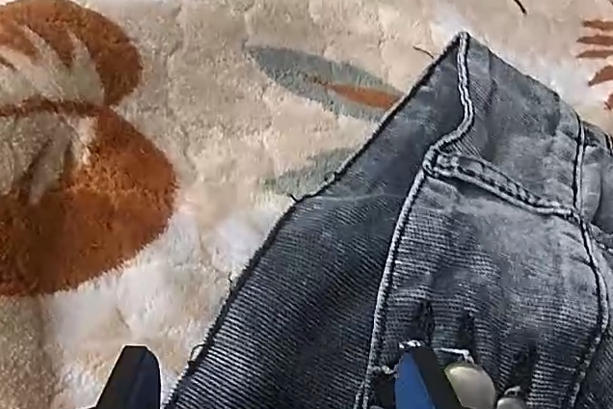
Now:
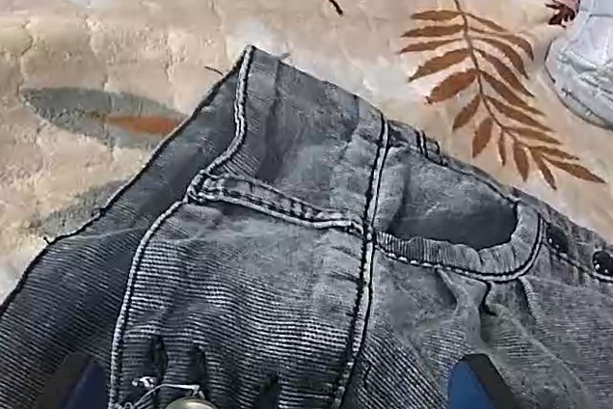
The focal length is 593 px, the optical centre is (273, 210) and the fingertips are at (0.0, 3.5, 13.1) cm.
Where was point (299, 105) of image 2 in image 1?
[510, 96]
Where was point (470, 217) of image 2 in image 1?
out of view
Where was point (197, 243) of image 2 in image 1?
[456, 214]
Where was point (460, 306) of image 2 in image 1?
out of view
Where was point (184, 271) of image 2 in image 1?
[449, 239]
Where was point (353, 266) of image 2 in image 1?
[583, 251]
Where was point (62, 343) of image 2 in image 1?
[317, 304]
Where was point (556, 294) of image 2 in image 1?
out of view
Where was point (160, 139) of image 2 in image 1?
[383, 112]
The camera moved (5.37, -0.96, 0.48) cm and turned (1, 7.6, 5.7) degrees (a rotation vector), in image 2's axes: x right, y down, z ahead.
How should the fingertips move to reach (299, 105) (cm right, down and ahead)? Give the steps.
In image 1: (510, 96)
Lens distortion: too large to triangulate
Depth ≈ 24.6 cm
Right of the camera = (x - centre x) · depth / focal length = (299 - 273) · 24.6 / 593 = 1.1 cm
Down from the camera = (y - centre y) · depth / focal length = (105 - 210) · 24.6 / 593 = -4.4 cm
Offset = (right, down, depth) - fingertips = (1.1, -4.4, 24.6) - (0.0, 3.5, 13.1) = (1.1, -7.9, 11.5) cm
Between the fingers? no
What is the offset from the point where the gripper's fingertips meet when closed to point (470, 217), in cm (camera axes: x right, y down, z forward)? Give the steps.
In image 1: out of view, so can't triangulate
Depth ≈ 24.0 cm
Right of the camera ≈ 8.3 cm
Down from the camera ≈ 0.3 cm
Offset = (right, down, depth) - fingertips = (8.3, 0.3, 24.0) - (0.0, 3.5, 13.1) = (8.3, -3.2, 10.9) cm
Between the fingers? no
